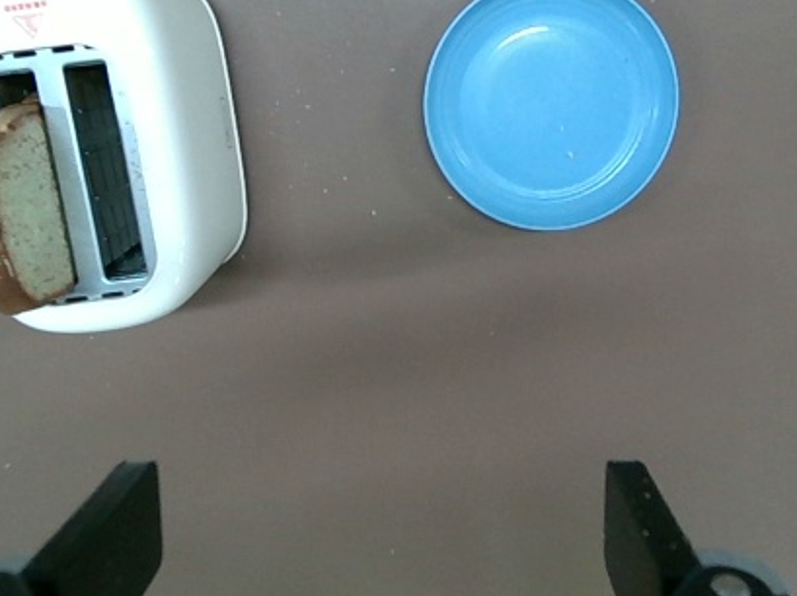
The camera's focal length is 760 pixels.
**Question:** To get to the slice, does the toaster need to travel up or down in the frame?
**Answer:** down

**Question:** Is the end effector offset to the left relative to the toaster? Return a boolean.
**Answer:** false

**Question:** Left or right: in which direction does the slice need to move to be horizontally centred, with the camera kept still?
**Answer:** right

